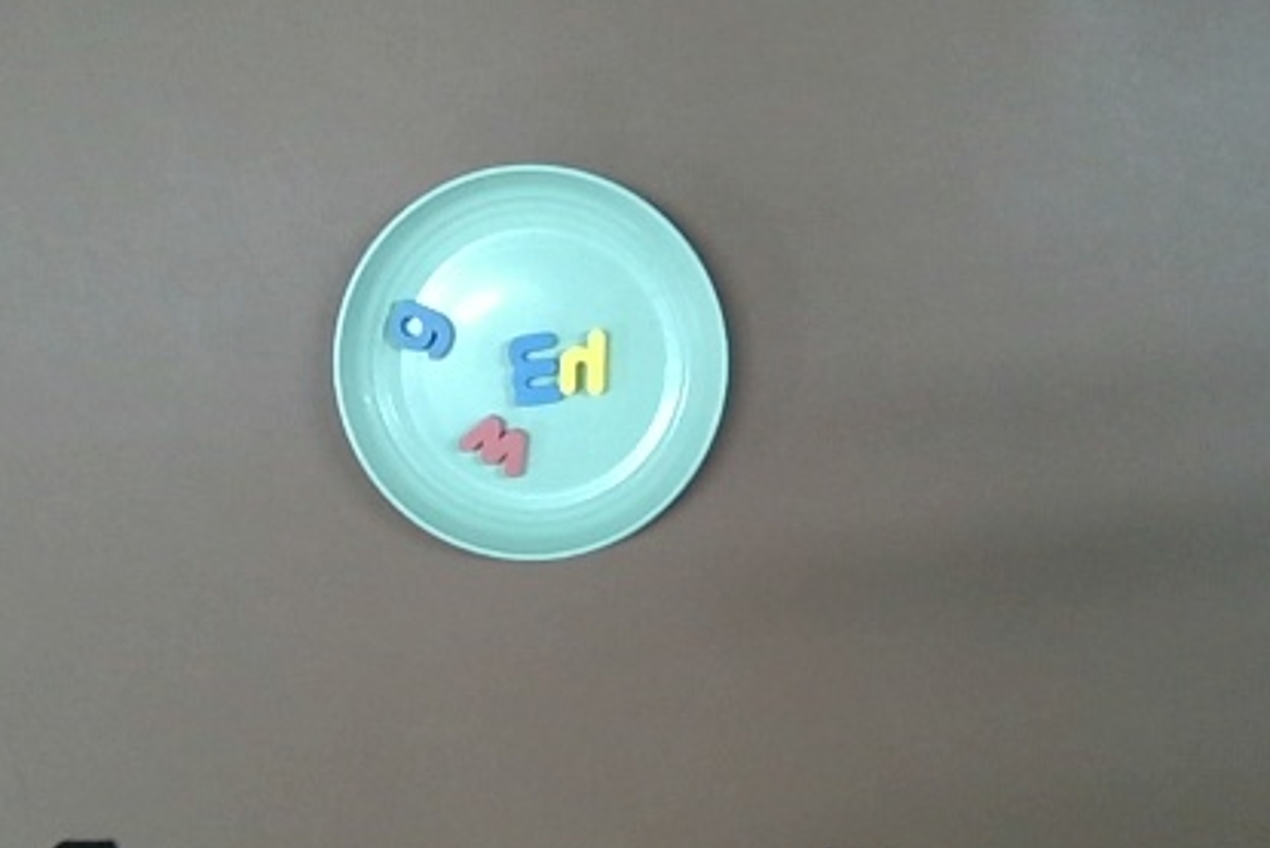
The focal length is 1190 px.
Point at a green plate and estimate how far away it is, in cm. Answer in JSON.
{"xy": [488, 427], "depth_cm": 62.2}
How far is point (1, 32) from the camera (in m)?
0.62
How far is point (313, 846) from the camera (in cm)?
66.6
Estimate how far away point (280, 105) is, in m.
0.61
